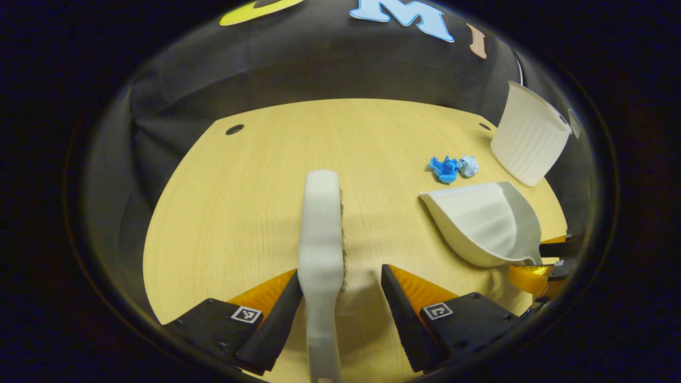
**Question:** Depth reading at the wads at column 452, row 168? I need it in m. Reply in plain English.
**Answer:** Looking through the camera, the wads at column 452, row 168 is about 0.226 m away.

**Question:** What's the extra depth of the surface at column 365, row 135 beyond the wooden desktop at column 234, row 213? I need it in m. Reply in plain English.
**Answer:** Depth-wise, the surface at column 365, row 135 exceeds the wooden desktop at column 234, row 213 by 0.130 m.

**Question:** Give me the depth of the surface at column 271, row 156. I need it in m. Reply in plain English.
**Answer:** Looking through the camera, the surface at column 271, row 156 is about 0.285 m away.

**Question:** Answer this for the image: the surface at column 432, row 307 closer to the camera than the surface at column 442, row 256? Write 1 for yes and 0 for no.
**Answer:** 1

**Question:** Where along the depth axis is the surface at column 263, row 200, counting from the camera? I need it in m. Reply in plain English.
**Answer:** From the lens, the surface at column 263, row 200 is about 0.222 m away.

